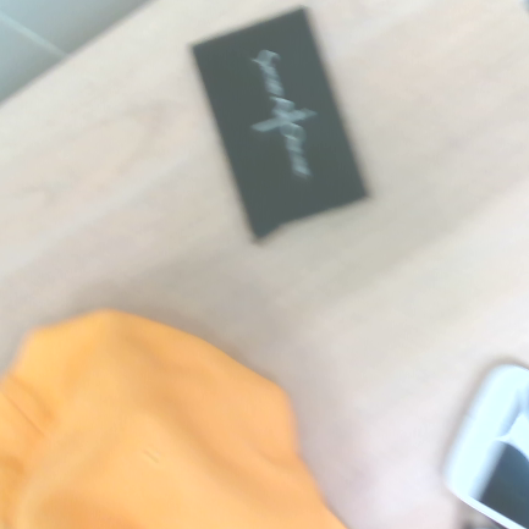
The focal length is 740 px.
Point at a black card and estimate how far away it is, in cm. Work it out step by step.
Location: (284, 134)
Edge pixels: (248, 28), (310, 214)
Size in the image = √((310 − 248)² + (214 − 28)²) = 196 px
True size ≈ 9.6 cm
Distance = focal length × true size / size in the image = 740 × 9.6 / 196 = 36.2 cm
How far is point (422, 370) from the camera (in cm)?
34.7
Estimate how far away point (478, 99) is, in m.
0.35
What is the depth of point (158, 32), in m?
0.37
